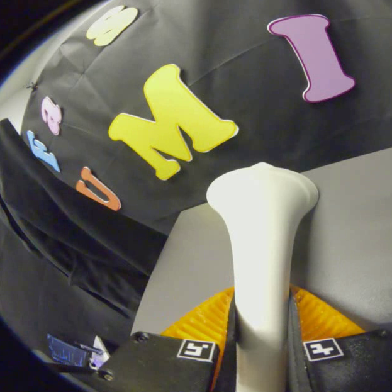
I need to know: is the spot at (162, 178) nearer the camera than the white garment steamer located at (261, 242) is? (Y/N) N.
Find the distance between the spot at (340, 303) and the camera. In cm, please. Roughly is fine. About 9 centimetres.
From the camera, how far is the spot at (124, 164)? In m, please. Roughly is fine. About 0.77 metres.
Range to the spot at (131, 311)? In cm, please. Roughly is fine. About 33 centimetres.
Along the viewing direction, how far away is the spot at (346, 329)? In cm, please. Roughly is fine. About 5 centimetres.
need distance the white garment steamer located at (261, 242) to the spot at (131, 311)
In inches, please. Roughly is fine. About 14 inches.
